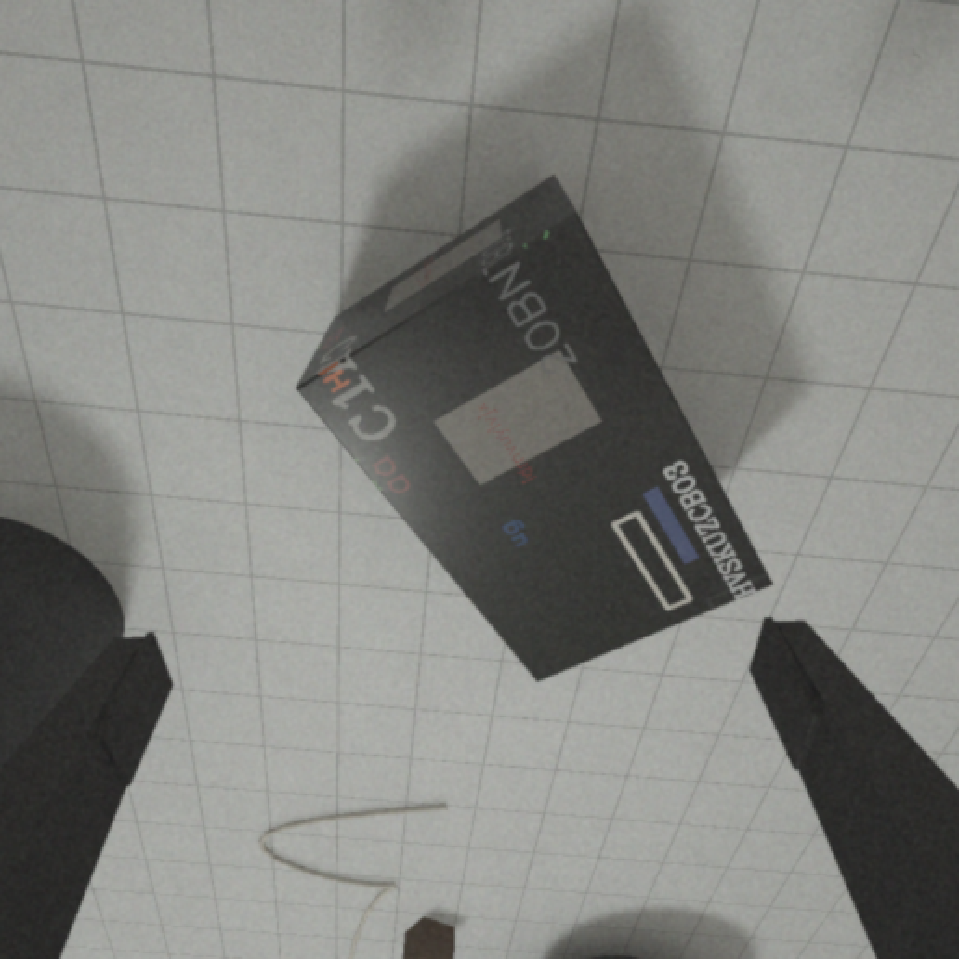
Question: Estimate how much forward motion is left before the fingertips draw even with the cube seen at column 430, row 945. Report lengths in m. Leave out the unit.
Answer: 0.097

Question: How far in front of the tool tip does the box seen at column 534, row 439 sit along the approach axis, ignoring sideways offset (m)? Leave out the unit.
Answer: 0.065

Question: Gripper aimed at the box seen at column 534, row 439, within 0.009 m?
Answer: no

Question: What is the remaining forward travel for the fingers to reach the spot at pixel column 467, row 439 (m)? Leave out the unit.
Answer: 0.065

